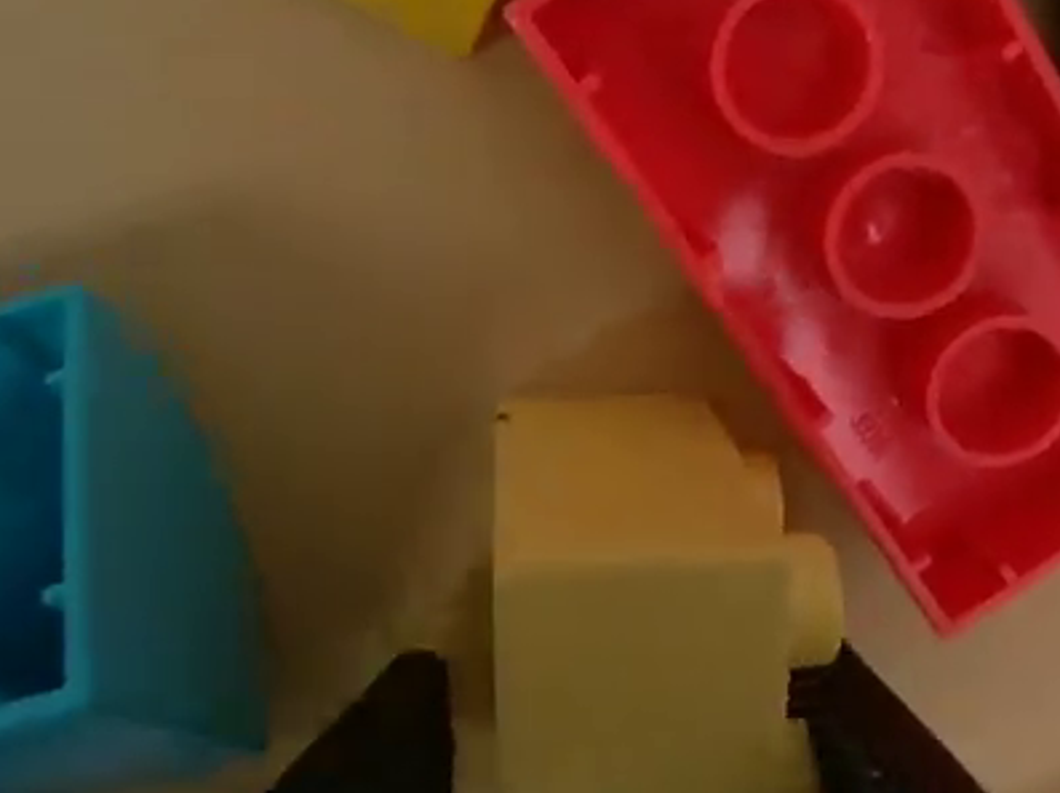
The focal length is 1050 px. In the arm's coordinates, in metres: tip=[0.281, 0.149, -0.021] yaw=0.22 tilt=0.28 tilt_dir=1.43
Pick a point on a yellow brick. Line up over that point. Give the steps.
Yellow brick: at (644, 676)
Going straight down, the gripper lands at: (623, 700)
Error right in the image ≈ -0.001 m
Error up in the image ≈ 0.016 m
Image right, in the arm's axes = (cos(yaw), sin(yaw)) = (cos(0.22), sin(0.22)) = (0.976, 0.218)
Image up, in the arm's axes = (-sin(yaw), cos(yaw)) = (-0.218, 0.976)
Move = error right × image right + error up × image up = -0.001 × (0.976, 0.218) + 0.016 × (-0.218, 0.976) = (-0.004, 0.015) m
Target = tip + move = (0.281, 0.149) + (-0.004, 0.015) = (0.277, 0.164) m
Length of the move = √((-0.004)² + 0.015²) = 0.016 m
Lined up before the move (within 0.02 m)? 0.016 < 0.02, so yes
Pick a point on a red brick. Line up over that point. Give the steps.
Red brick: at (1023, 396)
Going straight down, the gripper lands at: (623, 700)
Error right in the image ≈ 0.033 m
Error up in the image ≈ 0.028 m
Image right, in the arm's axes = (cos(yaw), sin(yaw)) = (cos(0.22), sin(0.22)) = (0.976, 0.218)
Image up, in the arm's axes = (-sin(yaw), cos(yaw)) = (-0.218, 0.976)
Move = error right × image right + error up × image up = 0.033 × (0.976, 0.218) + 0.028 × (-0.218, 0.976) = (0.026, 0.035) m
Target = tip + move = (0.281, 0.149) + (0.026, 0.035) = (0.307, 0.184) m
Length of the move = √(0.026² + 0.035²) = 0.044 m
Lined up before the move (within 0.02 m)? 0.044 ≥ 0.02, so no
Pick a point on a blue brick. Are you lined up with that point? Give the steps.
Blue brick: at (156, 578)
Going straight down, the gripper lands at: (623, 700)
Error right in the image ≈ -0.037 m
Error up in the image ≈ 0.018 m
Image right, in the arm's axes = (cos(yaw), sin(yaw)) = (cos(0.22), sin(0.22)) = (0.976, 0.218)
Image up, in the arm's axes = (-sin(yaw), cos(yaw)) = (-0.218, 0.976)
Move = error right × image right + error up × image up = -0.037 × (0.976, 0.218) + 0.018 × (-0.218, 0.976) = (-0.040, 0.010) m
Target = tip + move = (0.281, 0.149) + (-0.040, 0.010) = (0.241, 0.159) m
Length of the move = √((-0.040)² + 0.010²) = 0.041 m
Lined up (within 0.02 m)? 0.041 ≥ 0.02, so no
